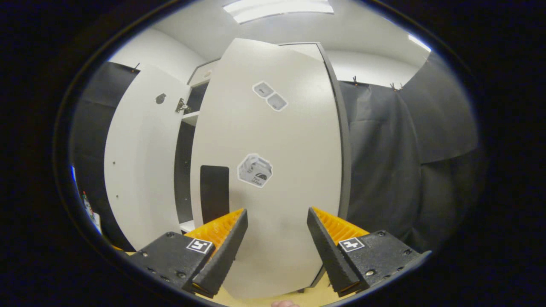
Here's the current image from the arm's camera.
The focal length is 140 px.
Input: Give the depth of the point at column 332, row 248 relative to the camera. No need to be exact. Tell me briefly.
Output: Estimated at 3 inches.
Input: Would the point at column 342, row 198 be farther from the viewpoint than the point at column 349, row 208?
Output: No
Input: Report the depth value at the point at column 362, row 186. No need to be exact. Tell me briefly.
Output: 26 inches from the camera.
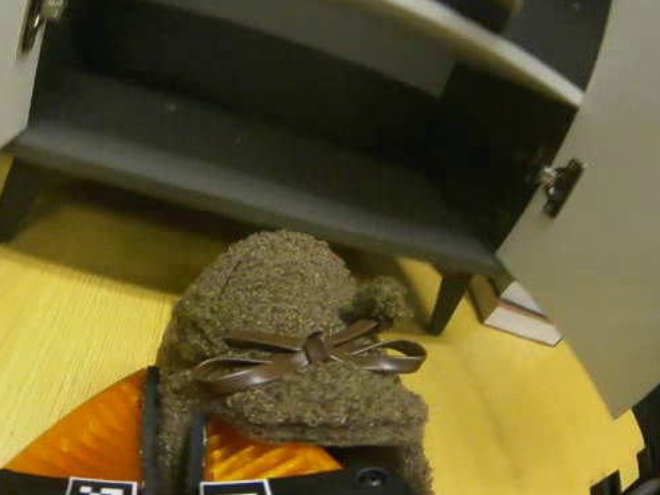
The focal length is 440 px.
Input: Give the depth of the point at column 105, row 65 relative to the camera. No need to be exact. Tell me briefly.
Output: Estimated at 17 inches.
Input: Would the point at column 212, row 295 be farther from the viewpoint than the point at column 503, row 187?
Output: No
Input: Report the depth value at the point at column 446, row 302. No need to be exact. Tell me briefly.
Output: 17 inches from the camera.
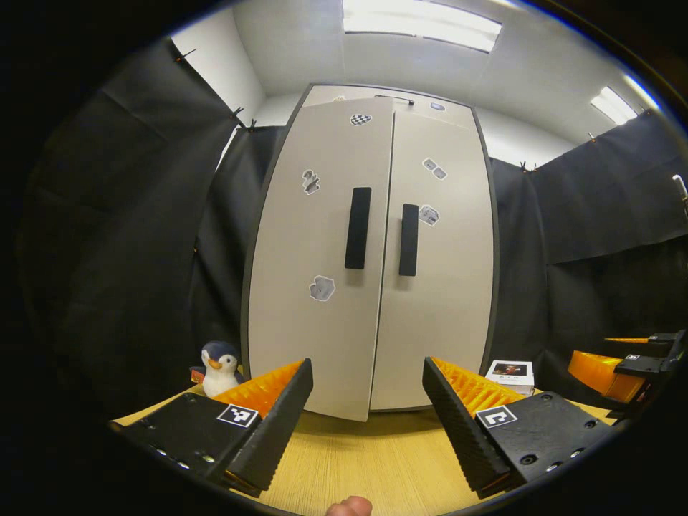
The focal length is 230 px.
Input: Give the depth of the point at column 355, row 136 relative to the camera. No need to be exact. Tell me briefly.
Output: Estimated at 13 inches.
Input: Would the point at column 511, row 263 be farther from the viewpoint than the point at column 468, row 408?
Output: Yes
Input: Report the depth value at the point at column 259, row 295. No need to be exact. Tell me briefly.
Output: 13 inches from the camera.
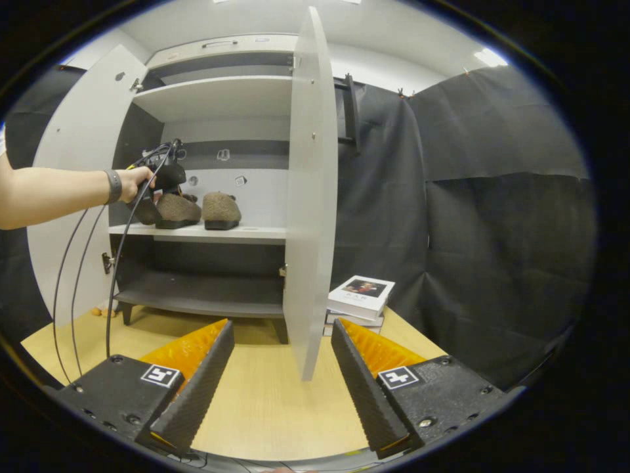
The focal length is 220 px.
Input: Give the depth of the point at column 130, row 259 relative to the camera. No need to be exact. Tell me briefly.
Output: Estimated at 17 inches.
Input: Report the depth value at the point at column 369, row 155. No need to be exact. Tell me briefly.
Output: 38 inches from the camera.
